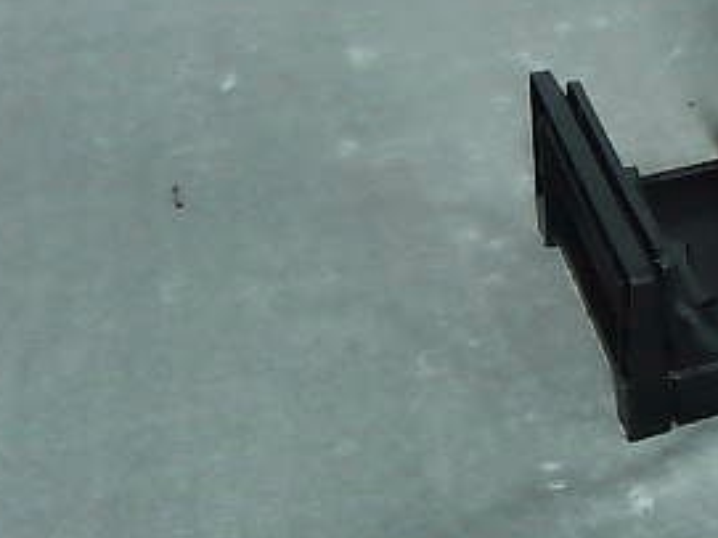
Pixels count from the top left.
**Taking depth into account, what's the distance between point [687, 208] and point [260, 255]? Reply in plain English.**
Best guess: 17.7 cm.

**Taking depth into account, what's the distance between point [353, 316] and point [311, 107]? Reply in plain English.**
Best guess: 14.2 cm.

**Taking depth into account, what's the distance between point [600, 483] and point [555, 160]? Reply in plain English.**
Best guess: 12.0 cm.

**What distance is point [555, 160] from the camera at? Reply in plain English.**
I'd estimate 43.7 cm.

**Give me the range from the camera to point [600, 483]. Reply in plain English.**
Depth: 40.0 cm.

**At what distance from the camera does point [353, 316] appear? Reply in plain English.**
47.7 cm from the camera.

**Give me the depth of point [687, 208]. Reply in plain English.**
Around 48.3 cm.

**Camera distance of point [311, 107]? Reply in plain English.**
Close to 58.0 cm.

